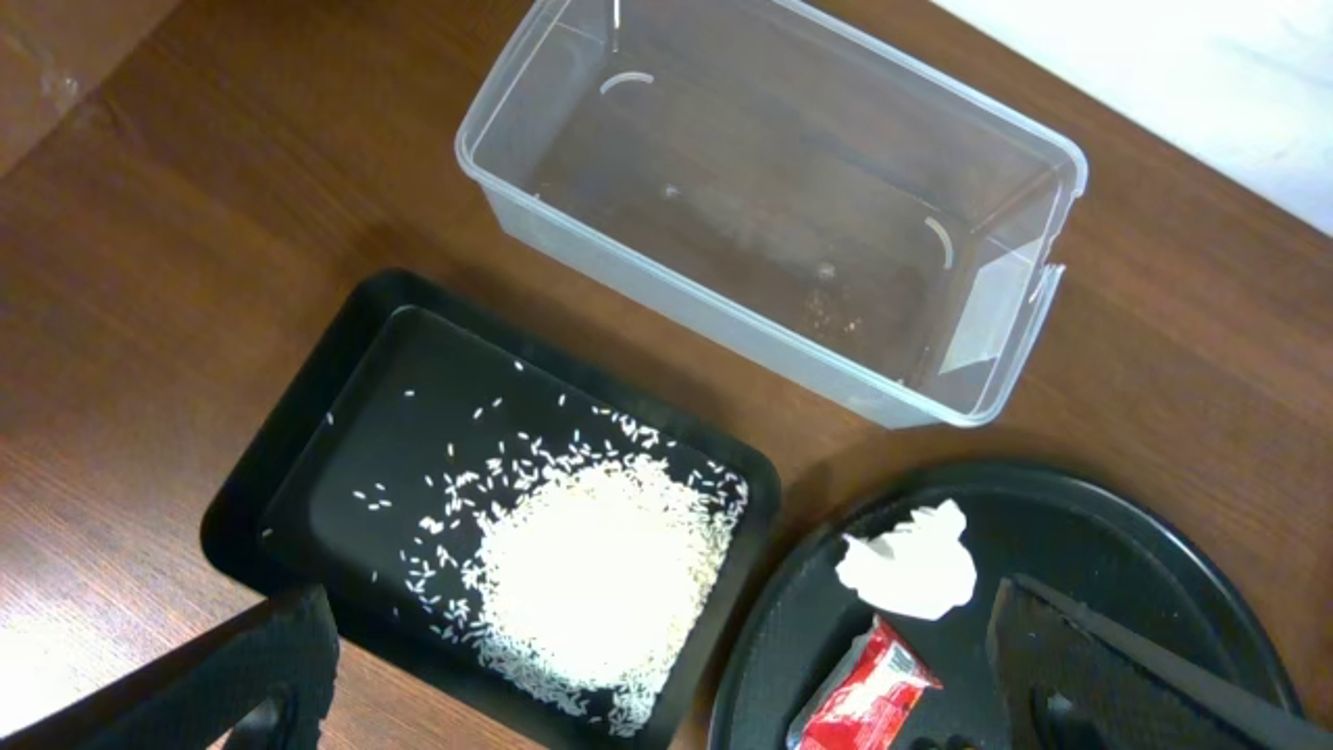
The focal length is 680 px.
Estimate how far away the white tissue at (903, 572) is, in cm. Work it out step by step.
Actual size ≈ 6.6 cm
Opposite edges: (855, 591), (966, 549)
Size in pixels = sqrt((966 - 855)^2 + (591 - 549)^2) = 119 px
Depth = focal length * actual size / size in pixels = 680 * 6.6 / 119 = 37.7 cm
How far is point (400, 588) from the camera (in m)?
0.386
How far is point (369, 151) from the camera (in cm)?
44.5
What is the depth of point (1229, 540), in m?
0.446
